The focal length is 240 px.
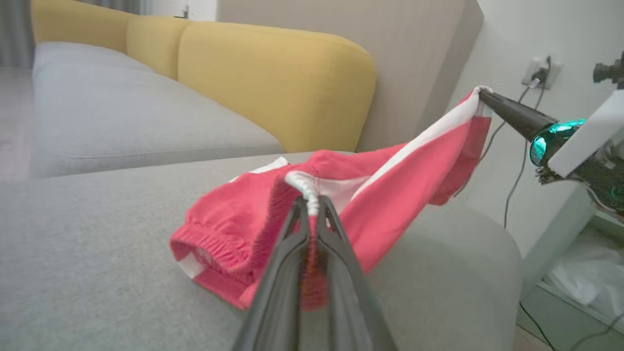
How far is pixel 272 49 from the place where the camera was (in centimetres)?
81.6

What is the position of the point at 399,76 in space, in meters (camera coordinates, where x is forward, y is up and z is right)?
(0.856, 0.396, 0.316)

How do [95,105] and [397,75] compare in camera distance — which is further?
[397,75]

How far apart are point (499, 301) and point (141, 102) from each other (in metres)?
0.922

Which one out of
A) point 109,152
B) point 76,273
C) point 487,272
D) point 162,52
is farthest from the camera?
point 162,52

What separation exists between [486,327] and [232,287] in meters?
0.276

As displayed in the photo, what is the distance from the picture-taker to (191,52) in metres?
1.227

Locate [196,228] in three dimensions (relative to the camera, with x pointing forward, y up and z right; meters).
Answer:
(0.182, -0.033, -0.088)

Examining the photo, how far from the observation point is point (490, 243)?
409mm

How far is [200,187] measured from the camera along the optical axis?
324 millimetres

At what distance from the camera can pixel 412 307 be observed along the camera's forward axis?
0.806 feet

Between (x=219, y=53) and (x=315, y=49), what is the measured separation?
562 mm

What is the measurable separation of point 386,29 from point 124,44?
2377 millimetres

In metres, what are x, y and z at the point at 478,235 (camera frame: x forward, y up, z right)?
(0.425, -0.090, 0.302)

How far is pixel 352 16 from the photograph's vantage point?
3.065 feet

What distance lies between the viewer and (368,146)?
96.9cm

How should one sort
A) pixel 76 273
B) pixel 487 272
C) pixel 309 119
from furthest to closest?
pixel 309 119, pixel 487 272, pixel 76 273

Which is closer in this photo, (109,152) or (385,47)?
(109,152)

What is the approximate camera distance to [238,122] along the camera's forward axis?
30.85 inches

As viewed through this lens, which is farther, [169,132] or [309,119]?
[309,119]

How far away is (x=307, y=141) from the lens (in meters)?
0.784

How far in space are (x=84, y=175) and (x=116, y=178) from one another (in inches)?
1.58

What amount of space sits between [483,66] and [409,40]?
0.995 feet
